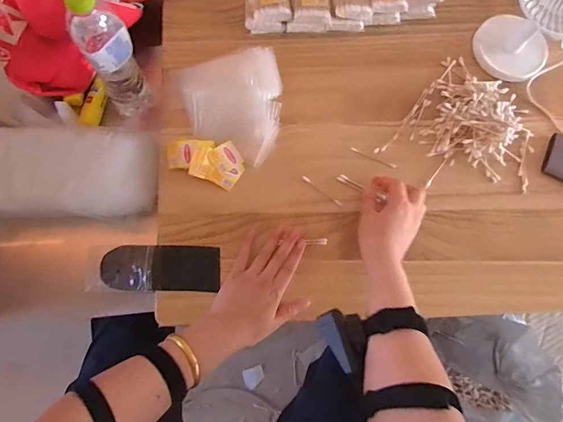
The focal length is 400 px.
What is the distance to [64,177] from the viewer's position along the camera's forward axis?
21.85 inches

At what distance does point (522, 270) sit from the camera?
58.0 centimetres

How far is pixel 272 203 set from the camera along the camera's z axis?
0.58 m

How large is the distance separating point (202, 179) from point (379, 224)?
0.25 metres

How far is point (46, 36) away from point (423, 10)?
56.4 centimetres

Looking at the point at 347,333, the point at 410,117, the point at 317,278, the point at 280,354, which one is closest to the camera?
the point at 347,333

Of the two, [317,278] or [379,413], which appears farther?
[317,278]

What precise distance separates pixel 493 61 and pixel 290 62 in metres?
0.32

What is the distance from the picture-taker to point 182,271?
546 millimetres

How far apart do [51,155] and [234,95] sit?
0.27m

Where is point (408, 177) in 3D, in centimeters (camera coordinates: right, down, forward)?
(18.8, -4.9, 59.8)

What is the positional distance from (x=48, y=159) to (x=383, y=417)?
52.5cm

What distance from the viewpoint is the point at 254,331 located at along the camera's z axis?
1.622ft

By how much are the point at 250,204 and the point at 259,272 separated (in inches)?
4.03

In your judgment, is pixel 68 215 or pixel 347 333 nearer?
pixel 347 333

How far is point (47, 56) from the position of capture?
1.804 feet

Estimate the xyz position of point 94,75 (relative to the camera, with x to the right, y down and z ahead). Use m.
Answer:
(-0.287, -0.209, 0.599)

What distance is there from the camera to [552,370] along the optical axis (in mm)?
857

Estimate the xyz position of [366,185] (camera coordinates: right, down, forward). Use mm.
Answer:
(123, -37, 585)

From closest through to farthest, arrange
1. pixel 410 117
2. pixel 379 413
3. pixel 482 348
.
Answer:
pixel 379 413 < pixel 410 117 < pixel 482 348

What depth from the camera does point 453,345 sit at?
97.8 centimetres

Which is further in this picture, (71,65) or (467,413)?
(467,413)

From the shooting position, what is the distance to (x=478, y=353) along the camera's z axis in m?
0.93
